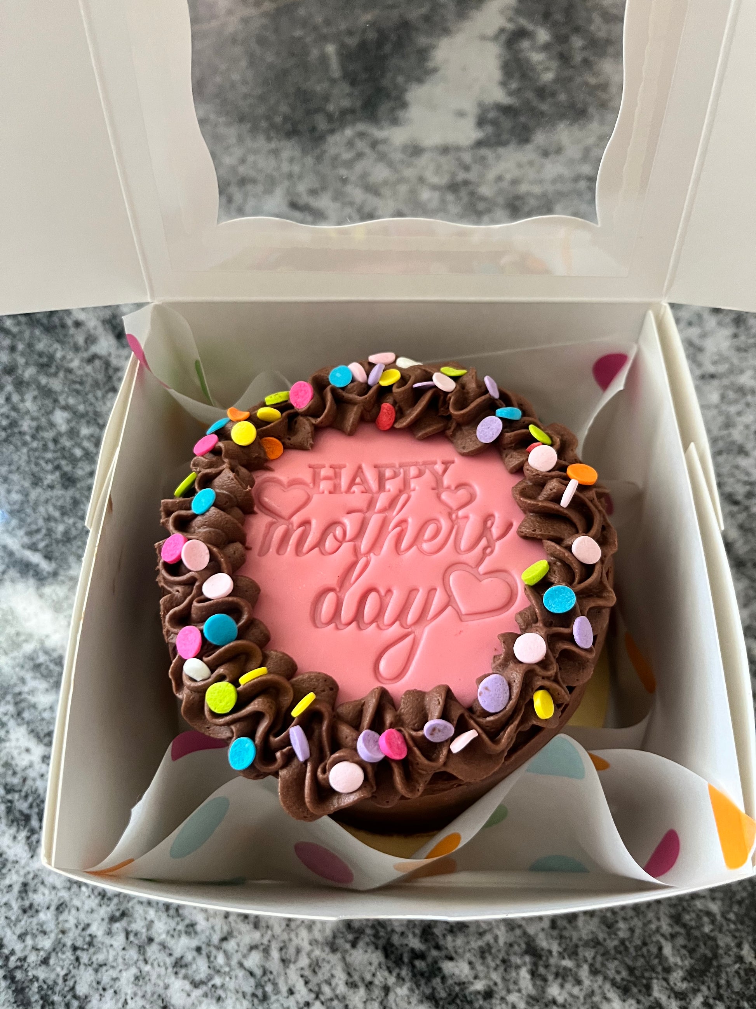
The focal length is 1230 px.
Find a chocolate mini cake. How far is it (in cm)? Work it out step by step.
Location: (383, 591)
Edge pixels: (282, 805), (488, 377)
Span in pixels = sqrt((488 - 282)^2 + (805 - 377)^2) = 475 px
Real span ≈ 11.2 cm
Depth = focal length * real span / span in pixels = 1230 * 11.2 / 475 = 29.0 cm
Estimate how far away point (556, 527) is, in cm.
29.8
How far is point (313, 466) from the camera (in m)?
0.315
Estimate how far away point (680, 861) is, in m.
0.275
